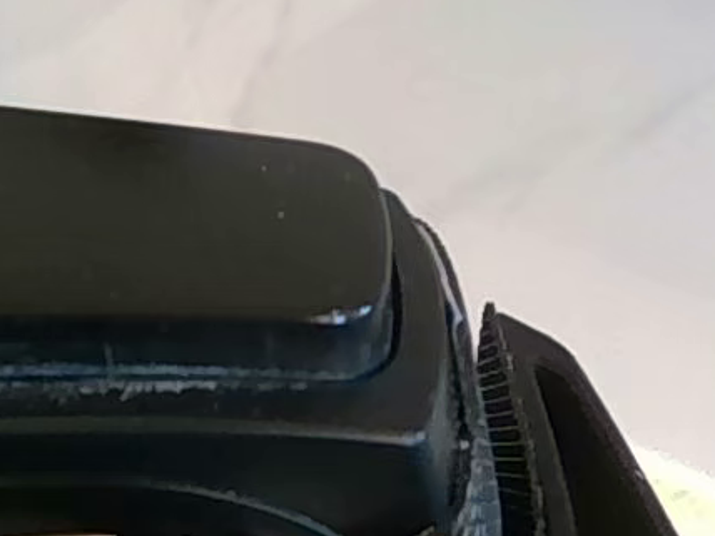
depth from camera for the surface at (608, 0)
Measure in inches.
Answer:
Looks like 10.3 inches.
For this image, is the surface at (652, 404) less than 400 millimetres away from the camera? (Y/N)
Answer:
Y.
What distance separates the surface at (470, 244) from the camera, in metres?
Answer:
Close to 0.311 metres.
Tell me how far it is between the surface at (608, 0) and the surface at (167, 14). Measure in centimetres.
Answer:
13.3 centimetres
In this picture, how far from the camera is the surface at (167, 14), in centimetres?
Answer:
Estimated at 32.9 centimetres.
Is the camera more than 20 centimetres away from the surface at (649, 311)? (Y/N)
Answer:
Y.
